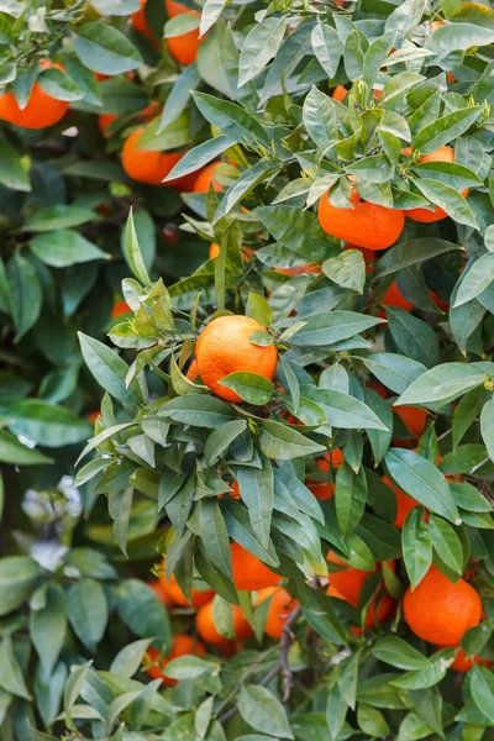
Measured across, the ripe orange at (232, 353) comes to 0.2 feet.
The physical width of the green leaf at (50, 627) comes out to 0.1 feet.
